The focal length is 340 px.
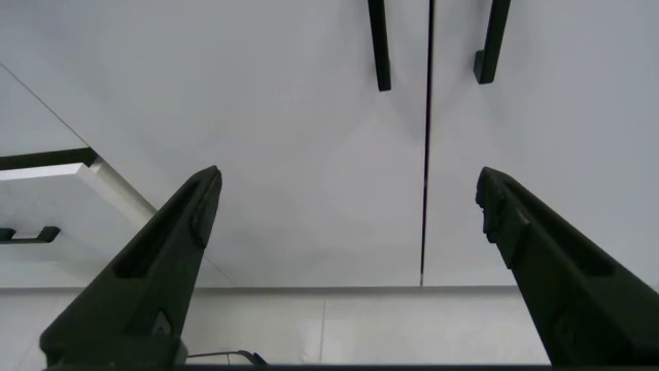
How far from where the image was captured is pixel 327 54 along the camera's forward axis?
285 mm

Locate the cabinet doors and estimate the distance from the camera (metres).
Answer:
[288, 155], 0.383 metres

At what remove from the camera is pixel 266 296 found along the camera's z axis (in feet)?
2.61

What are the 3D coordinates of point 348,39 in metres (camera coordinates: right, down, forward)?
(0.017, -0.118, 0.274)

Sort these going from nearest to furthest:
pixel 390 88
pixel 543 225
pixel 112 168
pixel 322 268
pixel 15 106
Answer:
pixel 543 225 < pixel 390 88 < pixel 15 106 < pixel 112 168 < pixel 322 268

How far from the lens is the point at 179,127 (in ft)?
1.18

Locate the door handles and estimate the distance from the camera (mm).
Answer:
(380,46), 256 mm

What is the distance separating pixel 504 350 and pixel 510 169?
0.44 m

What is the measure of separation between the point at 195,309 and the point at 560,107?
2.719ft

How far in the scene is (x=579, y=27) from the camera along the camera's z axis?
0.26 m

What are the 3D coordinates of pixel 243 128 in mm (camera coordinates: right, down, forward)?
(-90, -59, 355)

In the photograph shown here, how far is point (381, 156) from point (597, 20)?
0.699 feet

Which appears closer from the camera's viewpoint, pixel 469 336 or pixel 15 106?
pixel 15 106

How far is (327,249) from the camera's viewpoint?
1.796 feet

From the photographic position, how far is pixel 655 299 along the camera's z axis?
0.07 m

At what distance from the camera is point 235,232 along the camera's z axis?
1.703 feet

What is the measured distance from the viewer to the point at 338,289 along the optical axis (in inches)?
30.55

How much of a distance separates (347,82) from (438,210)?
234mm

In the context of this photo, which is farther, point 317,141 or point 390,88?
point 317,141
